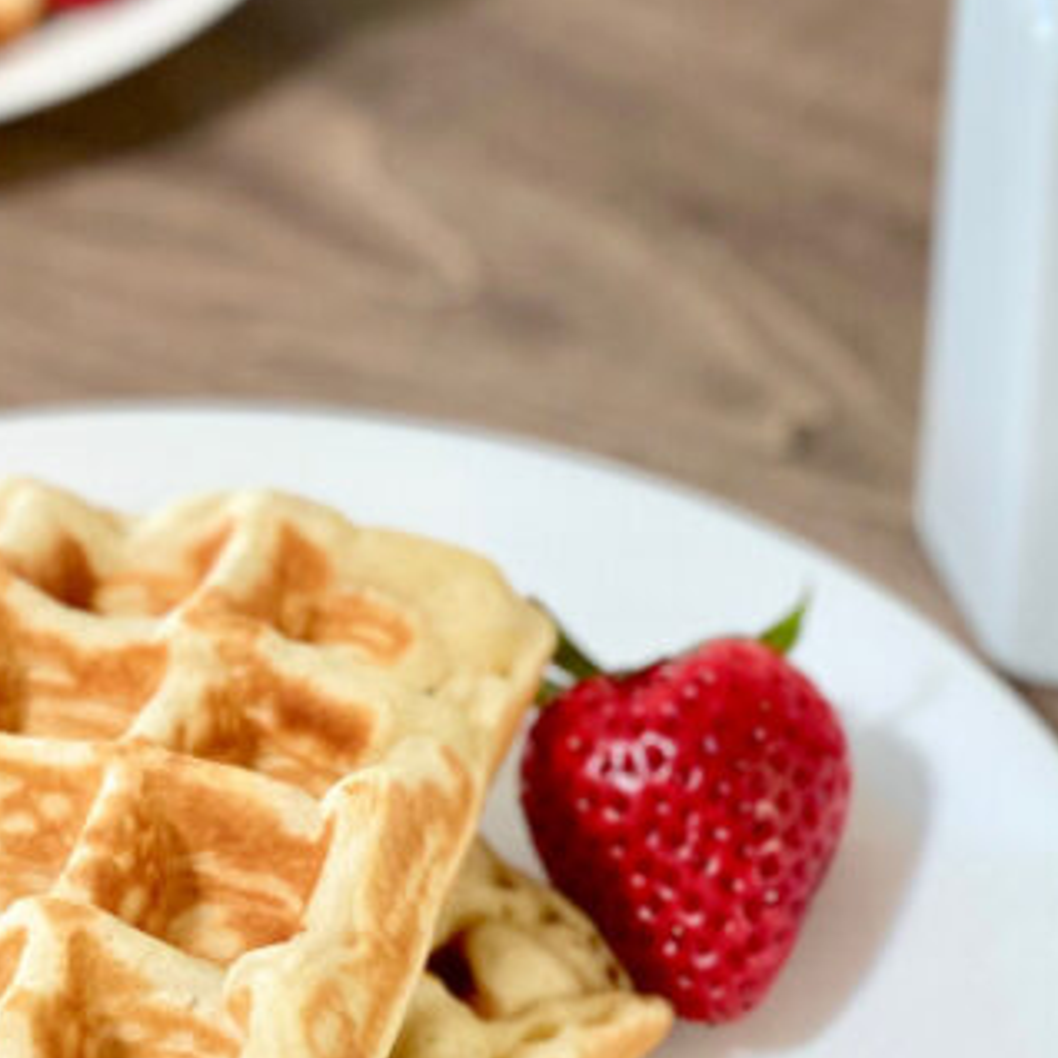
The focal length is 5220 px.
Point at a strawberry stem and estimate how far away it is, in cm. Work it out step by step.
Pixel: (583, 663)
Opposite edges: (540, 677), (803, 623)
Size in the image = √((803 − 540)² + (677 − 623)²) = 268 px
Real size ≈ 2.8 cm
Depth = focal length × real size / size in the image = 5220 × 2.8 / 268 = 54.5 cm
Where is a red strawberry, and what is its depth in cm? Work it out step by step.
Pixel: (690, 810)
Opposite edges: (683, 650), (700, 1016)
Size in the image = √((700 − 683)² + (1016 − 650)²) = 366 px
Real size ≈ 3.7 cm
Depth = focal length × real size / size in the image = 5220 × 3.7 / 366 = 52.8 cm
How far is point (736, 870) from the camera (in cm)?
53.1
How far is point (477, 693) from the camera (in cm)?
53.4
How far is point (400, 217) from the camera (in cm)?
69.7
